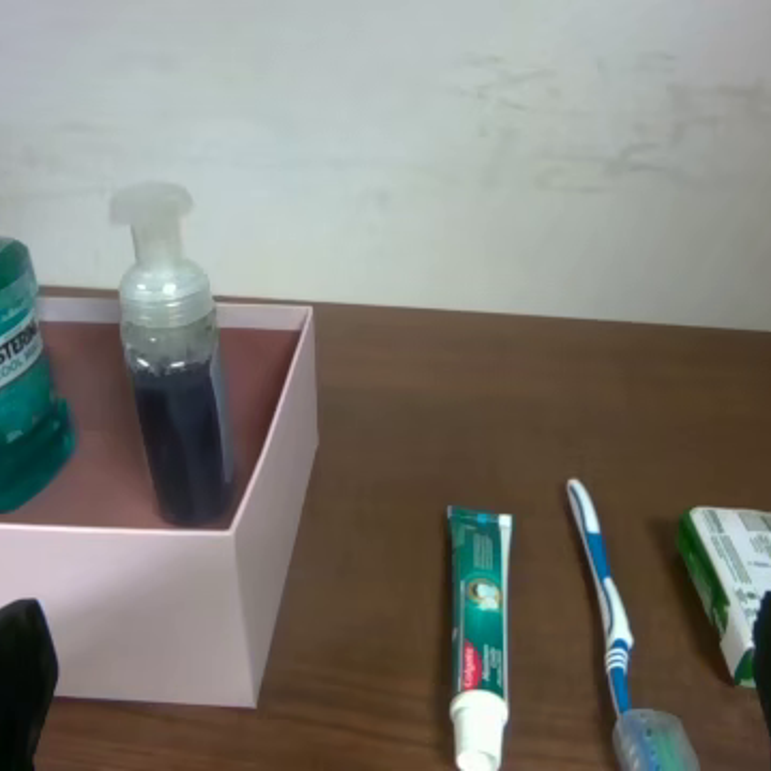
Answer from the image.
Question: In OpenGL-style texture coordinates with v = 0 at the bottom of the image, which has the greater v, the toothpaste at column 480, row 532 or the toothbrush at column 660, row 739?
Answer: the toothpaste

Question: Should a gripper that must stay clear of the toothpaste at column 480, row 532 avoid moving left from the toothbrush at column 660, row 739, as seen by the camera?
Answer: yes

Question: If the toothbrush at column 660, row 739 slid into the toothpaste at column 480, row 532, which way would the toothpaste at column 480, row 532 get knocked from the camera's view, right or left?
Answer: left

